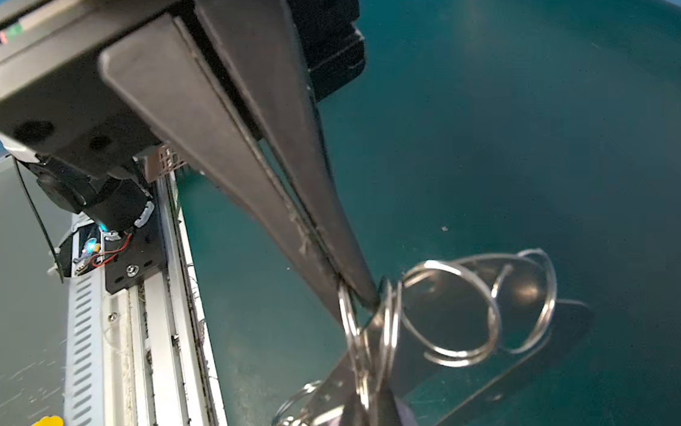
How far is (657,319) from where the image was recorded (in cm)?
32.5

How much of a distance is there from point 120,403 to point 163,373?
0.044 metres

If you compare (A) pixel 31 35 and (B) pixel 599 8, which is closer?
(A) pixel 31 35

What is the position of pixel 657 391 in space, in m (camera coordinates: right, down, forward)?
(0.235, 0.123, 0.301)

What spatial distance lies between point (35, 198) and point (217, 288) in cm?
38.0

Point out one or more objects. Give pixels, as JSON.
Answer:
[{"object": "grey plate", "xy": [564, 327]}]

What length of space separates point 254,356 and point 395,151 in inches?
10.60

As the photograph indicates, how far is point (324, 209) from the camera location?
9.2 cm

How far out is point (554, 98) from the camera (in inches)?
19.04

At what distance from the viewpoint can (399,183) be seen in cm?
47.4

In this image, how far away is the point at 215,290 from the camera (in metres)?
0.458

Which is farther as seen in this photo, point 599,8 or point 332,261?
point 599,8

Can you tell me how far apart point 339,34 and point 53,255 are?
57.0 cm

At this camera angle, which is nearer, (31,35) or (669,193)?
(31,35)

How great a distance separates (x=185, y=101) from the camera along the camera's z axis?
0.088 m

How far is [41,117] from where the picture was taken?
0.306 ft

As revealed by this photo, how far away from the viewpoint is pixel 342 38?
0.137 metres

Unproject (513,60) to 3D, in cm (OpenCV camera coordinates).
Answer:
(24.2, -20.1, 54.3)
